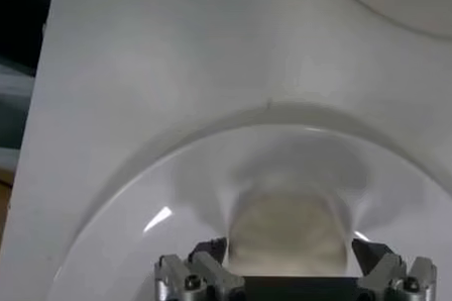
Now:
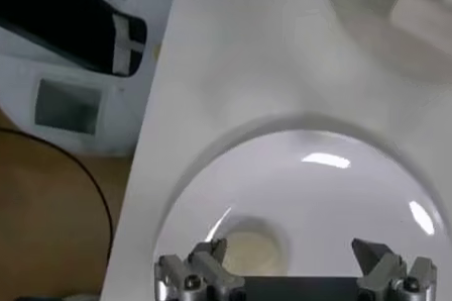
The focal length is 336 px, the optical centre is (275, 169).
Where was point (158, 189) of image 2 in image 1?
[54, 231]
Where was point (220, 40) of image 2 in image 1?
[137, 4]
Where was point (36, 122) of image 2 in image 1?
out of view
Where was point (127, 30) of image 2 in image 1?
hidden
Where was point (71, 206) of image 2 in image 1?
hidden
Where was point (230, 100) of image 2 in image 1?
[156, 90]
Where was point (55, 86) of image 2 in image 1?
out of view
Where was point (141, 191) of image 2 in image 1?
[28, 236]
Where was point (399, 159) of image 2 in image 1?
[412, 158]
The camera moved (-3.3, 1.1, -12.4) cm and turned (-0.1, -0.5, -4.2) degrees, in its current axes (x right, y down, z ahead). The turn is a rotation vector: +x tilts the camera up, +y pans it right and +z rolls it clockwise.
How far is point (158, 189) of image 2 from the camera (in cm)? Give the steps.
In image 1: (54, 231)
Lens distortion: small
Corrected for the turn = (54, 231) rotated by (0.1, 0.5, 4.2) degrees = (54, 214)
Parallax in x = 54 - 158 = -104 px
Pixels from centre = 54 - 275 = -221 px
Depth = (focal length · move right - pixels from centre · move ahead) / parallax = (336 · (-3.3) - (-221) · (-12.4)) / (-104) = (-1108.8 - 2740.4) / (-104) = -3849.2 / (-104) = 37.0 cm
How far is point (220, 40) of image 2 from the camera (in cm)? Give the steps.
In image 1: (137, 4)
Lens distortion: small
Corrected for the turn = (137, 4) rotated by (0.1, 0.5, 4.2) degrees = (153, -6)
Parallax in x = 153 - 220 = -67 px
Pixels from centre = 153 - 275 = -122 px
Depth = (focal length · move right - pixels from centre · move ahead) / parallax = (336 · (-3.3) - (-122) · (-12.4)) / (-67) = (-1108.8 - 1512.8) / (-67) = -2621.6 / (-67) = 39.1 cm
